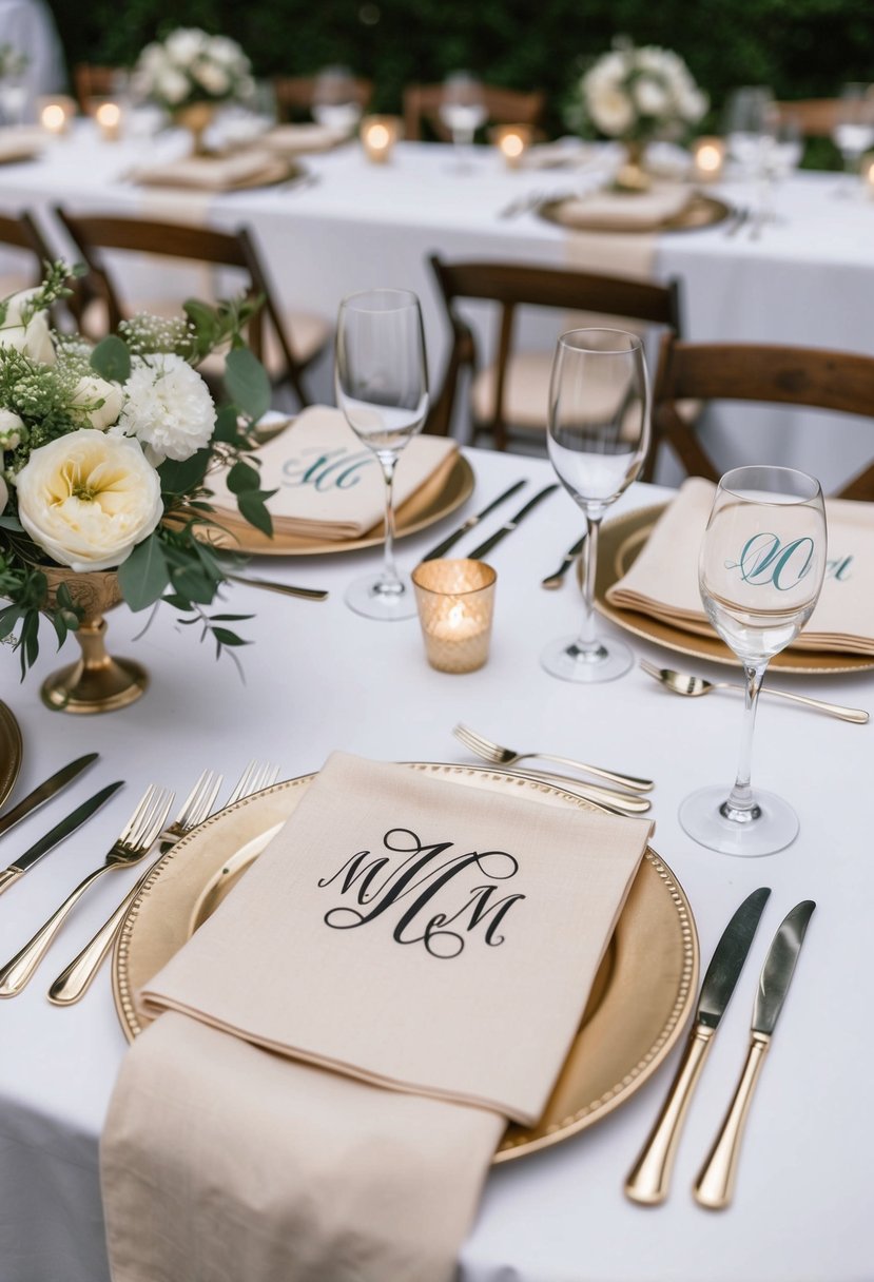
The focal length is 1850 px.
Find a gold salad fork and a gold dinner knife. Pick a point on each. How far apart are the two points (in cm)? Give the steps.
Gold salad fork: pixel (167, 838), depth: about 112.4 cm
Gold dinner knife: pixel (695, 1052), depth: about 96.2 cm
Difference across the image: about 31.2 cm
Depth difference = 112.4 - 96.2 = 16.2 cm
Distance = sqrt(difference across the image^2 + depth difference^2) = sqrt(31.2^2 + 16.2^2) = 35.2 cm
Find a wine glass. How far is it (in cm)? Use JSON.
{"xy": [756, 628], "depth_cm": 107.2}
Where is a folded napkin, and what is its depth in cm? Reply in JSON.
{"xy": [332, 477], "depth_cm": 153.0}
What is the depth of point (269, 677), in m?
1.304
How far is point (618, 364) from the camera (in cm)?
121.6
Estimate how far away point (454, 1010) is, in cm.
95.6
